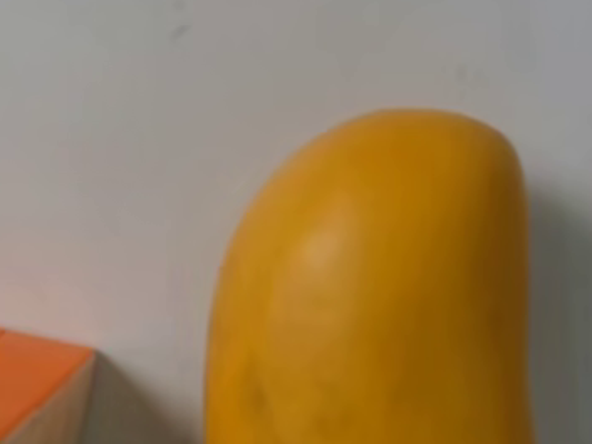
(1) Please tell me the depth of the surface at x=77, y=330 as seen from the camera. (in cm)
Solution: 23.4 cm
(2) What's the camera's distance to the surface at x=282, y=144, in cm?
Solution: 22.6 cm
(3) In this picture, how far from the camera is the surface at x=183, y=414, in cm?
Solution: 23.6 cm
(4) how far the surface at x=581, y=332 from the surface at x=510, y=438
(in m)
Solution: 0.057 m
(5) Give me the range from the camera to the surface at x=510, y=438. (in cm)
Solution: 18.2 cm
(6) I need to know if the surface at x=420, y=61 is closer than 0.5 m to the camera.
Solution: yes
